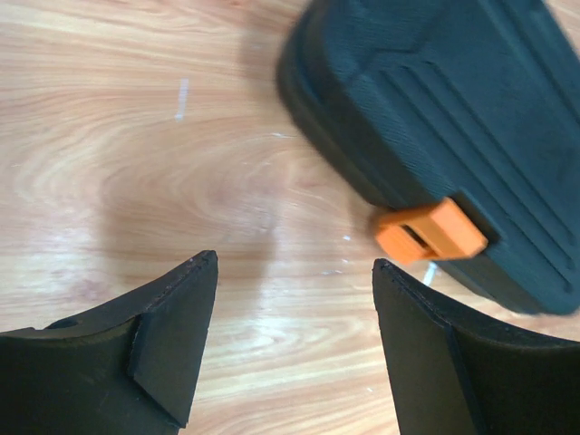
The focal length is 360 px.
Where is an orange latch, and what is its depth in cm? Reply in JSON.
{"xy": [438, 231], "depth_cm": 18.3}
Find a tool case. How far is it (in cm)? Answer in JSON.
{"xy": [439, 103], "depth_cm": 16.4}
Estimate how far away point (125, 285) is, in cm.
17.2
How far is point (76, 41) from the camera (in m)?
0.162
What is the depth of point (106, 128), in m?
0.168
